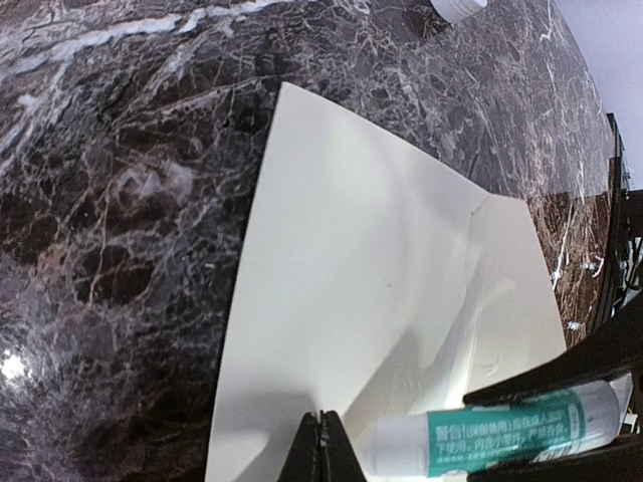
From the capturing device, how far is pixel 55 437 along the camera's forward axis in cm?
6.0

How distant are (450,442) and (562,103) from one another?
11.58 inches

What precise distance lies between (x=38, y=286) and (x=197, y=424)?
0.175 feet

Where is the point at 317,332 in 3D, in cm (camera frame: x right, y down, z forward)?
(0.1, 2.6, 9.8)

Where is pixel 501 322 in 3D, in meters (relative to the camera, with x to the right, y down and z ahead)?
(0.092, 0.039, 0.147)

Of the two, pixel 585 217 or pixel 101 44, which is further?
pixel 585 217

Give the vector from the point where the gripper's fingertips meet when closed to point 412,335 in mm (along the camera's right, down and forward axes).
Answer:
(33, -21, 24)

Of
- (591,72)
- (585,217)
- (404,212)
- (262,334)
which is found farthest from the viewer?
(591,72)

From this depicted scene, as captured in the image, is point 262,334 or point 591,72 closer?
point 262,334

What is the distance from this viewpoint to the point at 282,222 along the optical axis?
0.094 m

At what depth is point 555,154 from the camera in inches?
8.08

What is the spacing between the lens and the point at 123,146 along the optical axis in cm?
7.4

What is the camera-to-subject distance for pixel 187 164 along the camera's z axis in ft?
0.272

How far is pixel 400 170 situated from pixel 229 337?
8.0cm

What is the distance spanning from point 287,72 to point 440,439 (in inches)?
4.71

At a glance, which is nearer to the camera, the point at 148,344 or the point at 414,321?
the point at 148,344

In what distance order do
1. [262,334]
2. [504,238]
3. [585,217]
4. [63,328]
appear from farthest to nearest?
[585,217] > [504,238] > [262,334] > [63,328]

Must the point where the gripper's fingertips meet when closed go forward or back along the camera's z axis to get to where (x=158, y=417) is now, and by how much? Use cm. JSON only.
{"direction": "back", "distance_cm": 1.8}

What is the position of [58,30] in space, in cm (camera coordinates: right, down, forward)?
(-6.9, -5.8, 6.4)

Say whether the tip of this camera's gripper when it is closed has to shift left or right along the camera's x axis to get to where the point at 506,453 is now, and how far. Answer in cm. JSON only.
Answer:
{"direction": "right", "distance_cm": 5.5}

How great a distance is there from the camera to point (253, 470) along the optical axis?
3.36 inches

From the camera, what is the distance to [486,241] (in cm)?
14.4

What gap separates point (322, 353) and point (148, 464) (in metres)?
0.060

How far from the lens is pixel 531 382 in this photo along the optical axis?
8.0 cm

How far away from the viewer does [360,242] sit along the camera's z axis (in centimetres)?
10.7

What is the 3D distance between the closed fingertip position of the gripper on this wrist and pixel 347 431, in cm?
1.5
